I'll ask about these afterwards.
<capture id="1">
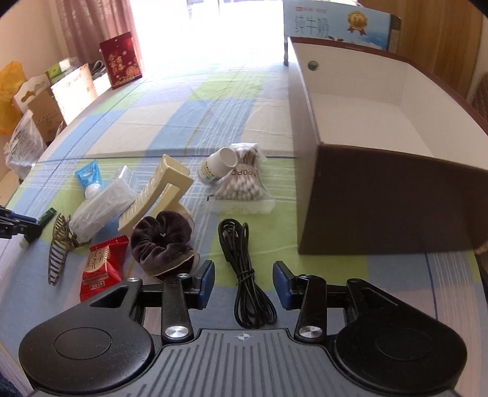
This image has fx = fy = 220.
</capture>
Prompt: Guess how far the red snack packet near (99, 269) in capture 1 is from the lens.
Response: 16.7cm.

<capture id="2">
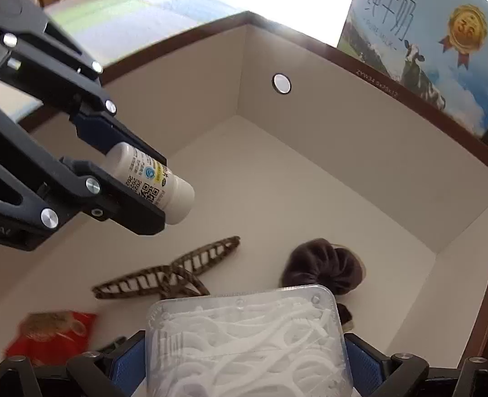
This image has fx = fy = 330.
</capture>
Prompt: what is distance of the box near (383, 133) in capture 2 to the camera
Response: 24.5cm.

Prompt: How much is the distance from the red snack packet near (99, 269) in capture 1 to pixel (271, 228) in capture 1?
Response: 16.6cm.

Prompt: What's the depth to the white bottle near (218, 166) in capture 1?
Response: 23.4cm.

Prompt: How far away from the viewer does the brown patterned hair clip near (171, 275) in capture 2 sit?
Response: 22.1cm.

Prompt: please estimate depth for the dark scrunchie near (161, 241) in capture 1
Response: 18.4cm.

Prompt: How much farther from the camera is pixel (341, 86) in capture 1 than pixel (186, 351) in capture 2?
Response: 25.0cm.

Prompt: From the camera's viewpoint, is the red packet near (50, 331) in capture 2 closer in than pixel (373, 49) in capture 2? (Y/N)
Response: Y.

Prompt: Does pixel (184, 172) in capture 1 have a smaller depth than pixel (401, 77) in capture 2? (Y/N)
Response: Y.

